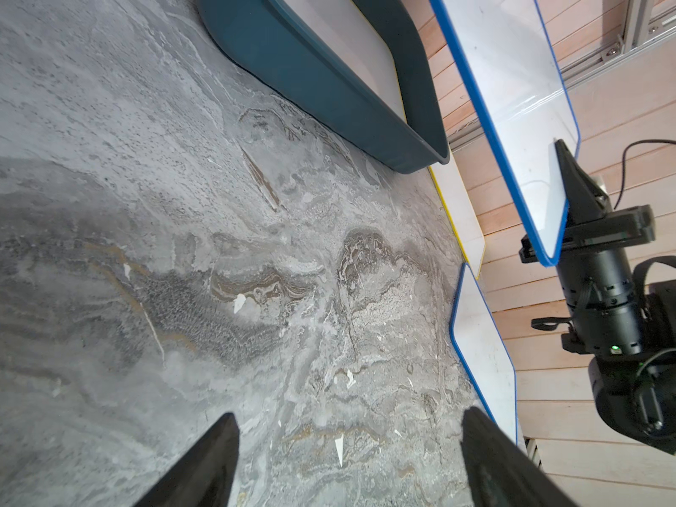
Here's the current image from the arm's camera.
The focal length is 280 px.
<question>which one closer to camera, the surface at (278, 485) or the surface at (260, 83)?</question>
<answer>the surface at (278, 485)</answer>
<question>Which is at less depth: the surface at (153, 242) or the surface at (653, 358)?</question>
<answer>the surface at (153, 242)</answer>
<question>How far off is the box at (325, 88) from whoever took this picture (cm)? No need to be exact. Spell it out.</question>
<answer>twenty-five centimetres</answer>
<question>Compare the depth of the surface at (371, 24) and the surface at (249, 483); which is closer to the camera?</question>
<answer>the surface at (249, 483)</answer>
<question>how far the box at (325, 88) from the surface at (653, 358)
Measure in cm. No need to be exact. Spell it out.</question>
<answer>thirty-seven centimetres</answer>
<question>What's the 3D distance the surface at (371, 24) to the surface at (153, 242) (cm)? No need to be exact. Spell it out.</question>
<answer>forty-five centimetres</answer>
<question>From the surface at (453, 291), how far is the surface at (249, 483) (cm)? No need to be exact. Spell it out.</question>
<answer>forty centimetres</answer>
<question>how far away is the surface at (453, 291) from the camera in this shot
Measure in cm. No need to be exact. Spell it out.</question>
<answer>forty-seven centimetres</answer>
